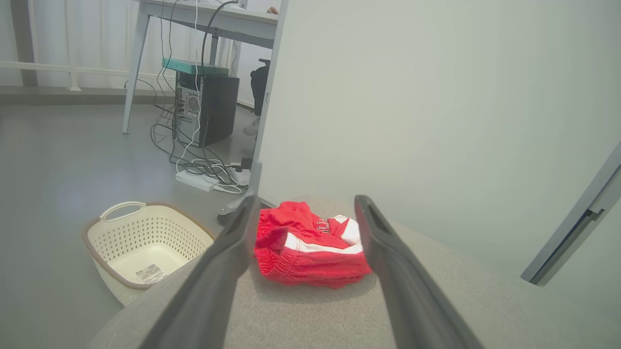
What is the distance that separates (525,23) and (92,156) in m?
1.771

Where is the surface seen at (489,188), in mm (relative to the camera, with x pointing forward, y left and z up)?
(648, -497, -9)

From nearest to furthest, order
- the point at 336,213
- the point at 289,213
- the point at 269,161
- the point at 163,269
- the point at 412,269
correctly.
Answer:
the point at 412,269 < the point at 289,213 < the point at 336,213 < the point at 163,269 < the point at 269,161

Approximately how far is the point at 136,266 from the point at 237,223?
0.785 meters

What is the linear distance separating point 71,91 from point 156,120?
2.038 feet

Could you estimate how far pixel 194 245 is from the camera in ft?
2.332

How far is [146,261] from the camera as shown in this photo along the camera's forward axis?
0.699 metres

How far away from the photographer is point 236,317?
0.776 feet

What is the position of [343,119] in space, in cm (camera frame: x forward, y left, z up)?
(78.0, -11.0, 21.6)

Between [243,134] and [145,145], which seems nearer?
[145,145]

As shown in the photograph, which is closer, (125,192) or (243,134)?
(125,192)

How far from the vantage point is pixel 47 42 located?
149.6 centimetres

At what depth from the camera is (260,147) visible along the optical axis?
962 mm

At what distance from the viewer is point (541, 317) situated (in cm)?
32.5

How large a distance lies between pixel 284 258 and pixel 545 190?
0.725 metres

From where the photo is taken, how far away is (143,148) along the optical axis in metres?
1.422

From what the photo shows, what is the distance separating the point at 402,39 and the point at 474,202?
0.503 meters

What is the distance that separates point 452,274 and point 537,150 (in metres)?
0.469

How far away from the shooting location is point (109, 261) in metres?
0.647

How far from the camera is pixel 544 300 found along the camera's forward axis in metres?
0.366

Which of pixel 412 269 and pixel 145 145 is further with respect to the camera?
pixel 145 145

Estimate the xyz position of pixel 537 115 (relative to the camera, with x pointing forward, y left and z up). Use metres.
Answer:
(0.561, -0.559, 0.173)

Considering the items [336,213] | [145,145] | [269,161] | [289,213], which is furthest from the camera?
[145,145]
